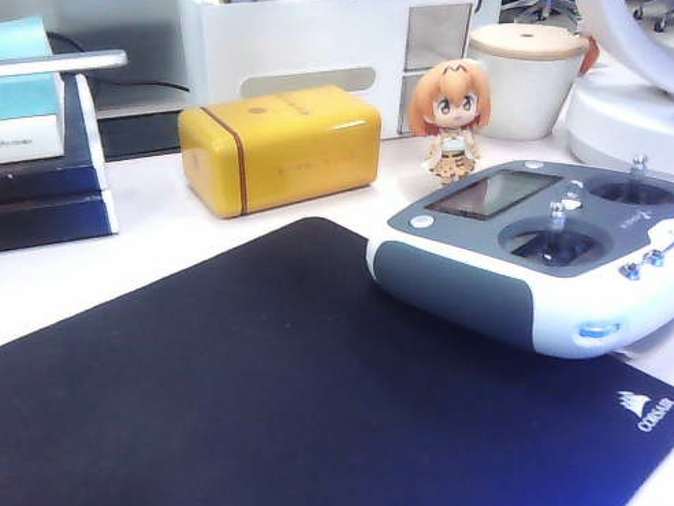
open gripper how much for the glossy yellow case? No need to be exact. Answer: Just about 0.09 m.
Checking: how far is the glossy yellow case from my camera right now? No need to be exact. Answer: About 0.44 m.
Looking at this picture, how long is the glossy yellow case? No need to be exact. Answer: About 0.16 m.
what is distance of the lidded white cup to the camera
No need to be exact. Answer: Depth: 0.53 m.
